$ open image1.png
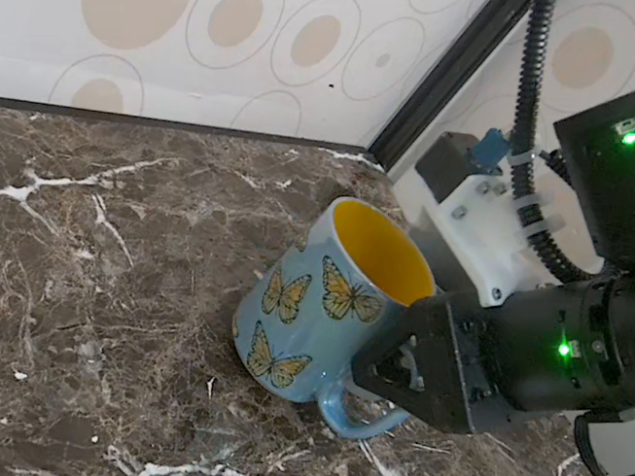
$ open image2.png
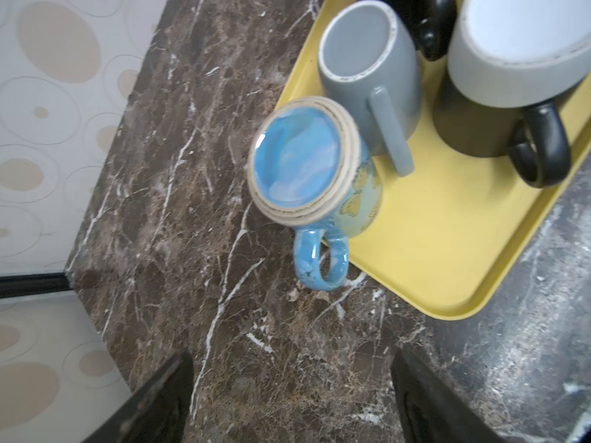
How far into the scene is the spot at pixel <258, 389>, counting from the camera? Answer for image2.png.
29.3 centimeters
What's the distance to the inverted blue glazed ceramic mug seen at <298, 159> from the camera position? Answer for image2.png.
16.1 centimeters
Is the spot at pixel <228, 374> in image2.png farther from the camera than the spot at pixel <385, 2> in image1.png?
No
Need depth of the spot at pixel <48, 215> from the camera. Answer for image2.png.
50.1 centimeters
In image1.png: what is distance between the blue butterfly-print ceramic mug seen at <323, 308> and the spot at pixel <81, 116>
29.3 centimeters
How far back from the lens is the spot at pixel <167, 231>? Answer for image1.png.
52.5 centimeters
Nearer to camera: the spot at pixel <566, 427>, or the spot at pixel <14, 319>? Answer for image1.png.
The spot at pixel <14, 319>
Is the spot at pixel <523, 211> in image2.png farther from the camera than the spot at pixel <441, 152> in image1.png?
No
